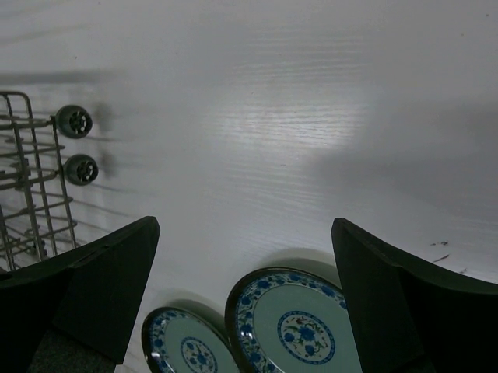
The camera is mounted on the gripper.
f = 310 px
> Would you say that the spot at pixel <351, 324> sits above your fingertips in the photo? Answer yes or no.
no
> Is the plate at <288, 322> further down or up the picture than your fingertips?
down
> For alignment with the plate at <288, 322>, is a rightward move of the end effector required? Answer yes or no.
yes
